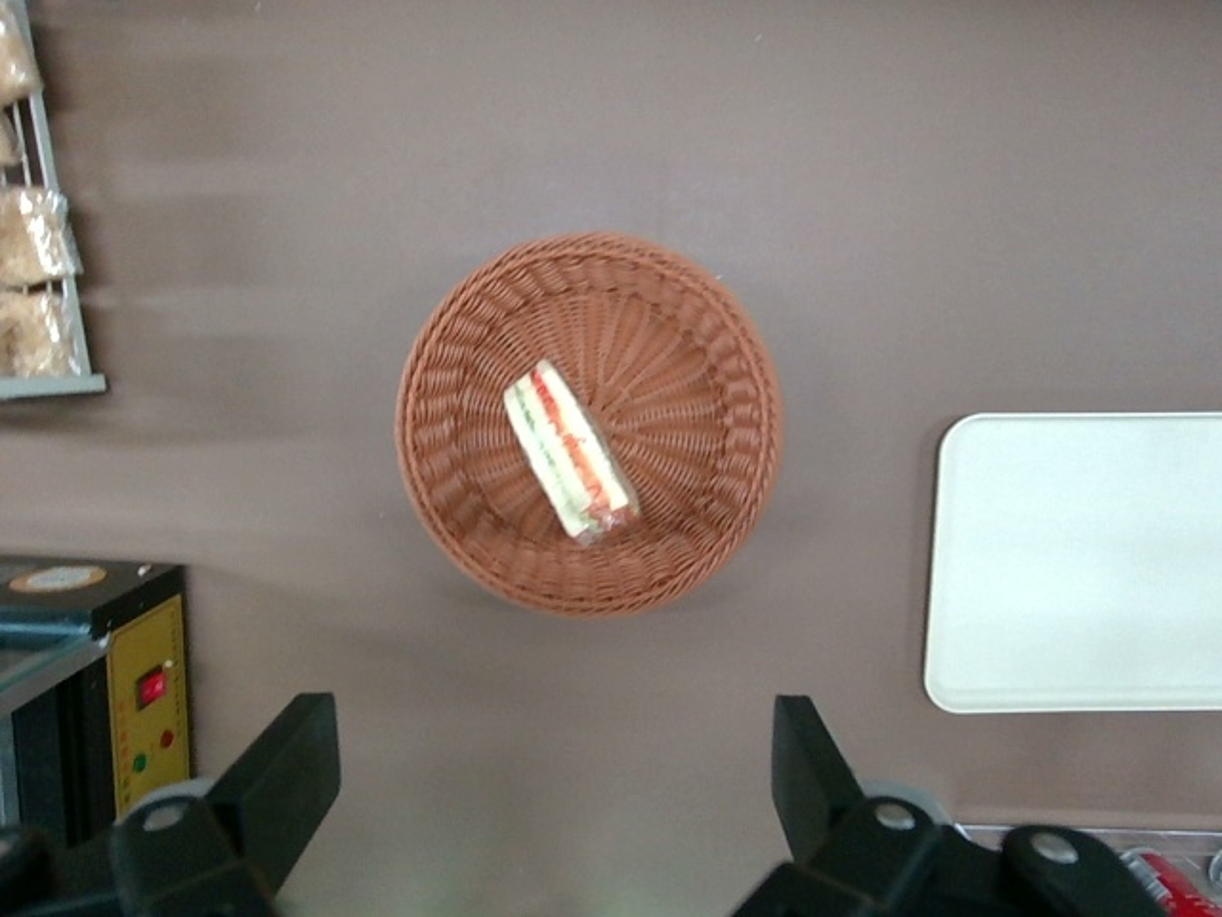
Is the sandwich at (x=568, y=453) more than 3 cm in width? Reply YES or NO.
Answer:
YES
